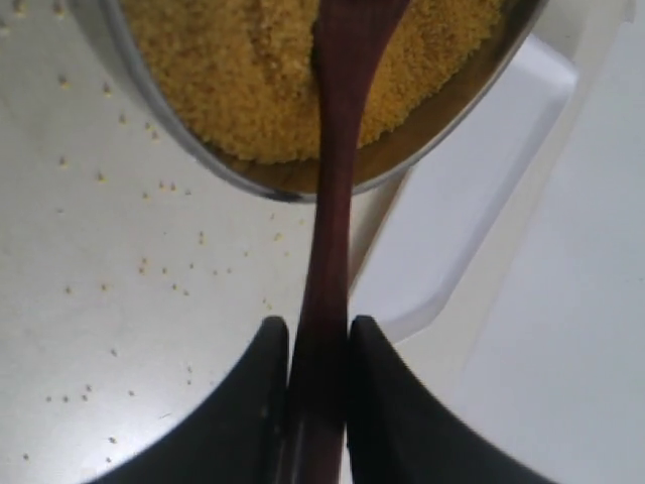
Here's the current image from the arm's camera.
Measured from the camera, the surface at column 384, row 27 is 113 millimeters away.
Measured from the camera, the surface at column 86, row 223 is 158 millimeters away.
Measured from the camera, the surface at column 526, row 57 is 313 millimeters away.
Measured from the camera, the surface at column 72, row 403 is 198 millimeters away.
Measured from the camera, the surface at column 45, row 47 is 122 millimeters away.
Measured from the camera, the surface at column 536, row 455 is 751 millimeters away.
